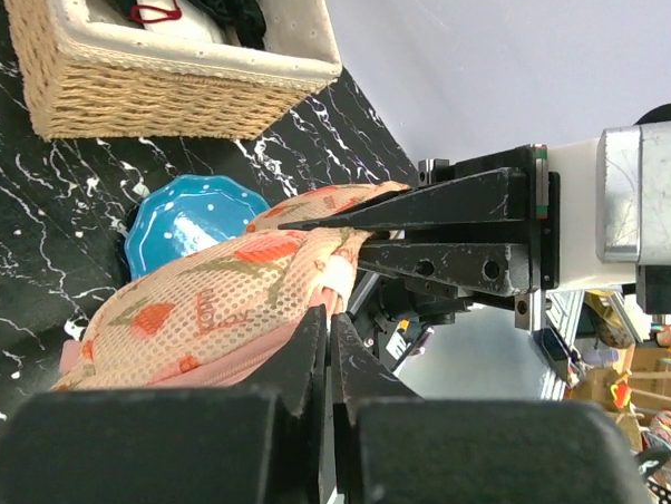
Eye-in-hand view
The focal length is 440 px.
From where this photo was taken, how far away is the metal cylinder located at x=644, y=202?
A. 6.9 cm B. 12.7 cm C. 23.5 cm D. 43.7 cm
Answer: B
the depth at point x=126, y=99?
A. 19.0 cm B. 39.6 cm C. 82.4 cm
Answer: B
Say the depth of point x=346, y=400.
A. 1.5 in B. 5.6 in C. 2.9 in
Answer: C
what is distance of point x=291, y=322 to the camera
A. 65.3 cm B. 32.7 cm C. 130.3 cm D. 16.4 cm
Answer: D
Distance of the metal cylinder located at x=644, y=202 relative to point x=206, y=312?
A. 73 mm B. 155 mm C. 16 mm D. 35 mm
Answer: B
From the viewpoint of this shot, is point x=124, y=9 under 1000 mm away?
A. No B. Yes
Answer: B
